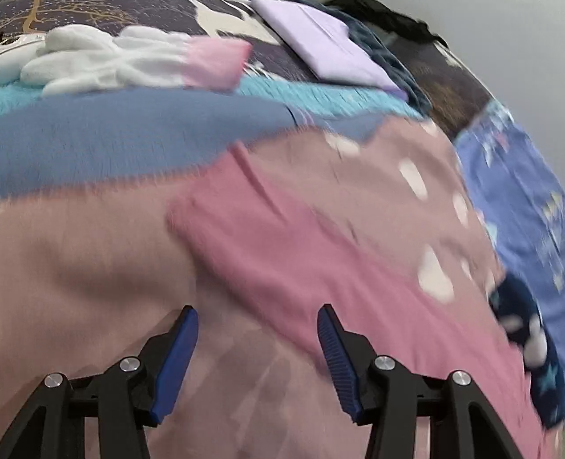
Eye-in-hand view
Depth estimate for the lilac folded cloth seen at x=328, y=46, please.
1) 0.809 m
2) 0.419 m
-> 2
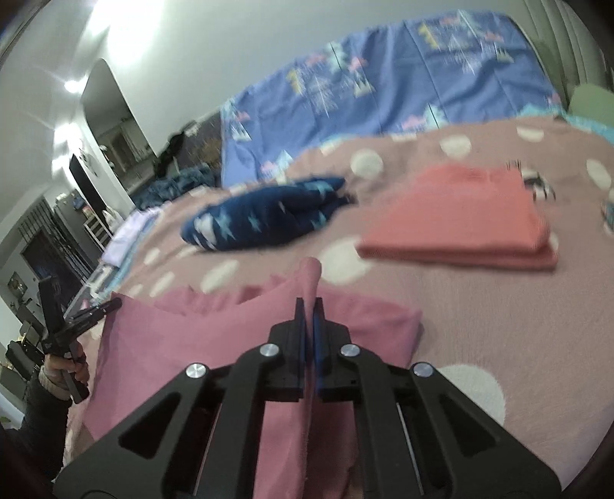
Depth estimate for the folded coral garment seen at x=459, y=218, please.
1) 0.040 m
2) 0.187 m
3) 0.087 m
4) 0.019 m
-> 2
